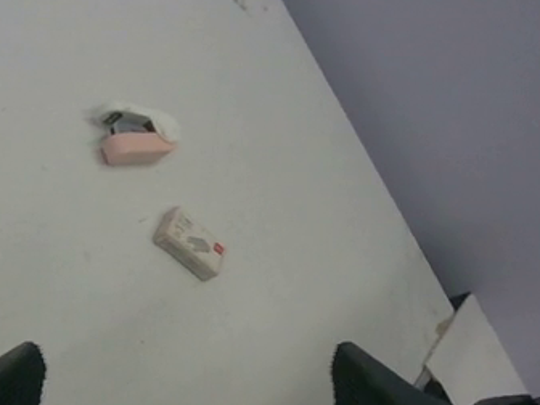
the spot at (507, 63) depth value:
73.8 cm
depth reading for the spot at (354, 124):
83.6 cm
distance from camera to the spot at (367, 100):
82.2 cm
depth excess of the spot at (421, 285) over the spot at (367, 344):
14.3 cm
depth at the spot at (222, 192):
54.5 cm
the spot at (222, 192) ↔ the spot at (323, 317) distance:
15.0 cm
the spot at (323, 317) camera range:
57.7 cm
